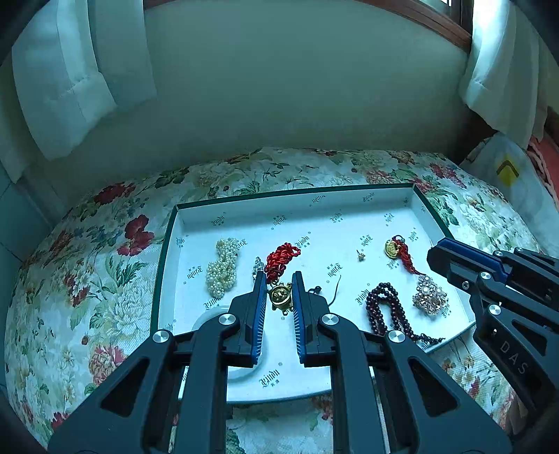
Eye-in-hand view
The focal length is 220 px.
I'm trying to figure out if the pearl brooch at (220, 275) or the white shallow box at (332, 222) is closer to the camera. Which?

pearl brooch

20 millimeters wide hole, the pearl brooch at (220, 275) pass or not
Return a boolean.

False

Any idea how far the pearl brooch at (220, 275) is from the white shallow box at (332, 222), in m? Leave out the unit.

0.147

